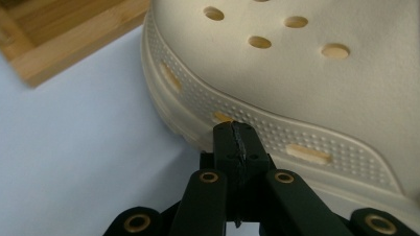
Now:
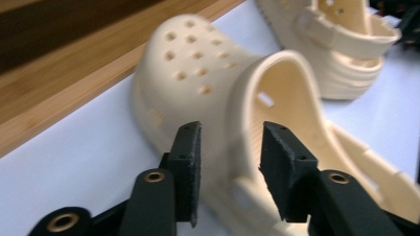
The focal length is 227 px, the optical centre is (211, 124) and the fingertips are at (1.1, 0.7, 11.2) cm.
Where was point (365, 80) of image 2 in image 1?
out of view
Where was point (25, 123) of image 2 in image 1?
[118, 16]
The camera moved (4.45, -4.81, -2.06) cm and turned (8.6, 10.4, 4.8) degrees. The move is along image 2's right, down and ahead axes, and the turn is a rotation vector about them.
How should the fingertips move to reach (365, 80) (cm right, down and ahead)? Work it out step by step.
In image 1: out of view, so can't triangulate
Estimated depth: about 24.2 cm
Right of the camera: about 16.6 cm
Down from the camera: about -4.7 cm
From the fingertips = (right, down, depth) - fingertips = (16.6, -4.7, 24.2) - (1.1, 0.7, 11.2) = (15.5, -5.4, 13.0) cm
If I closed now, would that point be between the fingertips? no
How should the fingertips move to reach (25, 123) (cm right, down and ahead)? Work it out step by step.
In image 1: (118, 16)
Lens distortion: small
With the camera's turn undone = (118, 16) rotated by (-8.6, -10.4, -4.8) degrees = (65, 57)
Parallax in y = 57 - 123 = -66 px
Pixels from centre = 57 - 124 = -67 px
Depth = (focal length * move down - pixels from centre * move ahead) / parallax = (227 * (-4.81) - (-67) * (-2.06)) / (-66) = (-1091.87 - 138.02) / (-66) = -1229.89 / (-66) = 18.6 cm
Right of the camera: about -15.4 cm
Down from the camera: about -0.1 cm
From the fingertips = (right, down, depth) - fingertips = (-15.4, -0.1, 18.6) - (1.1, 0.7, 11.2) = (-16.5, -0.8, 7.4) cm
If I closed now, would that point be between the fingertips? no
